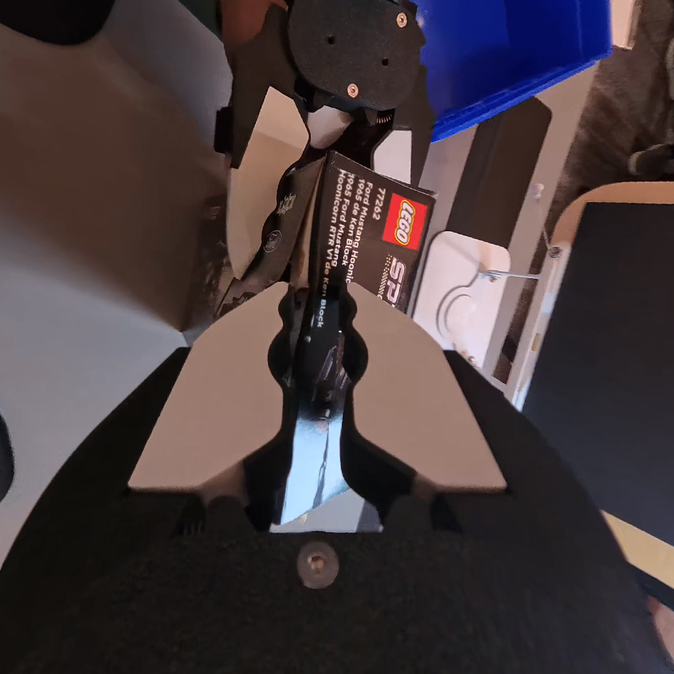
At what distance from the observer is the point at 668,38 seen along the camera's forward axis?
1723mm

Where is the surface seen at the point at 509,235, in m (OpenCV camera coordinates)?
(0.264, -0.163, 0.565)

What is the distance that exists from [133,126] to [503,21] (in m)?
0.448

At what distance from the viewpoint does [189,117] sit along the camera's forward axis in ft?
1.045

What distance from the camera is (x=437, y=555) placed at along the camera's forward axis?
0.054 m

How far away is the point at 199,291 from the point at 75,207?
0.130m

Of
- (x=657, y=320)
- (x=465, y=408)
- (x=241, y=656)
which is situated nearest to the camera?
(x=241, y=656)

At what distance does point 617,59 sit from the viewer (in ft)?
5.229

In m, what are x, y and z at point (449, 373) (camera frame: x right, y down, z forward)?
(0.026, 0.008, 0.090)

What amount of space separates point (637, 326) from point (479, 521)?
380 mm

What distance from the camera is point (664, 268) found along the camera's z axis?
0.332 metres

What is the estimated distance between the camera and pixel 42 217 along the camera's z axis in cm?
28.8

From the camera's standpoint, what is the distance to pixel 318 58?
0.156 metres

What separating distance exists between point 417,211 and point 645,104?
96.26 inches

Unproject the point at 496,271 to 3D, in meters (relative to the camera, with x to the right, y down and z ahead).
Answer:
(0.224, -0.099, 0.523)

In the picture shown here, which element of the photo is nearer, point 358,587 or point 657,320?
point 358,587

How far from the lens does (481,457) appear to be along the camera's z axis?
0.071 m

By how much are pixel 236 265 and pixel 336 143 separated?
0.099 metres

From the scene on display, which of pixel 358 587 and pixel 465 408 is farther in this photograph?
pixel 465 408

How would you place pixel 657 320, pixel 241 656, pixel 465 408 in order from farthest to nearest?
pixel 657 320 → pixel 465 408 → pixel 241 656

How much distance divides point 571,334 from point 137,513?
418mm

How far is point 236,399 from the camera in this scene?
8.0 cm
